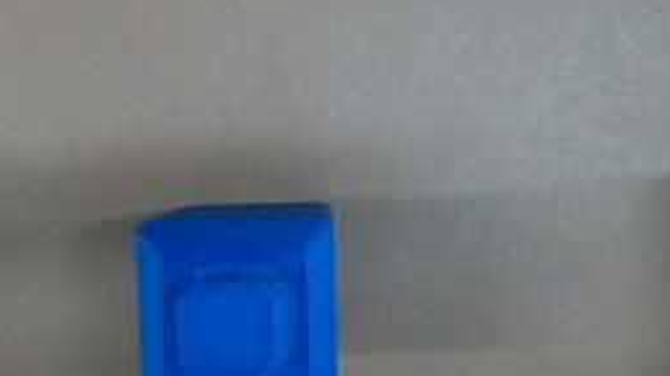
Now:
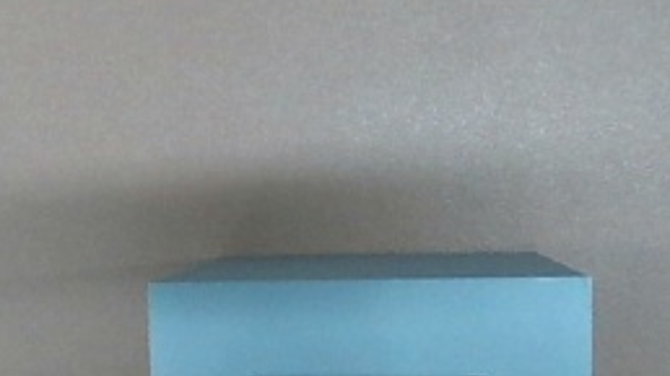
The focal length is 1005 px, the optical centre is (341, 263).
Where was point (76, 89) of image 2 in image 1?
[596, 9]
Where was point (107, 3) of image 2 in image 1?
out of view
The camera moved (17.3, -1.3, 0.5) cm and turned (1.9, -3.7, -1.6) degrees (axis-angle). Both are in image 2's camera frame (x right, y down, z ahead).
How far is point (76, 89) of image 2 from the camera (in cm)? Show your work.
Match in image 1: (596, 9)
Lens distortion: small
Without the rotation = (596, 9) rotated by (-1.9, 3.7, 1.6) degrees = (671, 48)
Parallax in x = 671 − 76 = 595 px
Pixels from centre = 671 − 341 = 330 px
Depth = (focal length × move right − pixels from centre × move ahead) / parallax = (1005 × 17.3 − 330 × 0.5) / 595 = (17386.5 − 165) / 595 = 17221.5 / 595 = 28.9 cm
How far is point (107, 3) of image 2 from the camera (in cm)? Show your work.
Match in image 1: out of view, so can't triangulate
Depth by eye ≈ 28.6 cm
